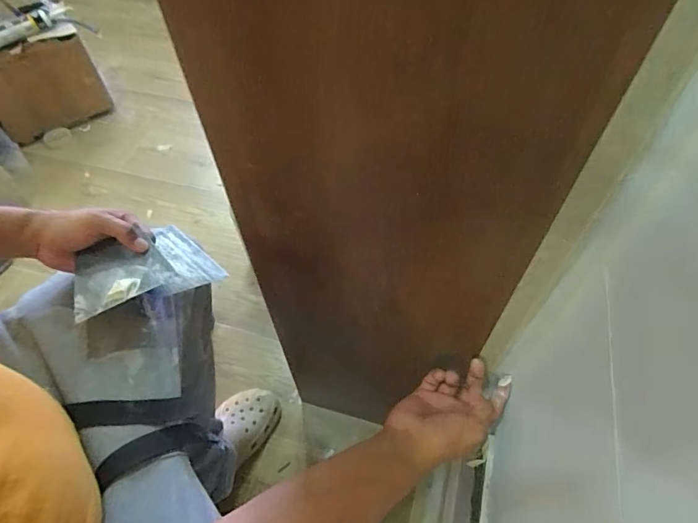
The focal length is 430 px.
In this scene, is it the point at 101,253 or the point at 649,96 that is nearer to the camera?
the point at 649,96

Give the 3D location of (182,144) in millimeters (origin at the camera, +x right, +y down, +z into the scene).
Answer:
(-555, -388, 1428)

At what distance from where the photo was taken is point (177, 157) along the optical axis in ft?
4.618

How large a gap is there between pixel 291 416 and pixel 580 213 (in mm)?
765

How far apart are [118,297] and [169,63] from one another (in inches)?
60.24

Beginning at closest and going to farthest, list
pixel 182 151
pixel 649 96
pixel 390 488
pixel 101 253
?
pixel 649 96 → pixel 390 488 → pixel 101 253 → pixel 182 151

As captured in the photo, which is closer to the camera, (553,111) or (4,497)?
(553,111)

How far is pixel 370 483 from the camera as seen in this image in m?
0.387

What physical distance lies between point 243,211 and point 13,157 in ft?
4.854

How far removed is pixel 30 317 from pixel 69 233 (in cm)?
11.4

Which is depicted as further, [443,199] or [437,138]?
[443,199]

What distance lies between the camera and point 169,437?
0.437 m

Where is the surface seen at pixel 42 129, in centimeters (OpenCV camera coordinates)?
(-97.6, -42.1, 136.6)

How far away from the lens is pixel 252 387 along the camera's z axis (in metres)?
0.946

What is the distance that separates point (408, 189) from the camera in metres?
0.347

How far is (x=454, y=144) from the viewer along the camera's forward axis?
0.972 ft

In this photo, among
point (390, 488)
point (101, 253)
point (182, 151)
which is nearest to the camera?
point (390, 488)

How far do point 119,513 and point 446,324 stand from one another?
1.222ft

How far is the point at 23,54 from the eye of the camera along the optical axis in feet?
4.272

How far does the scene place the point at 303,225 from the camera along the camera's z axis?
421mm

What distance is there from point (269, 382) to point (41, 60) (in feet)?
4.031

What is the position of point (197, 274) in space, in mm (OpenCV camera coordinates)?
(-187, 16, 531)

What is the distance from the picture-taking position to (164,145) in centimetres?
143.2
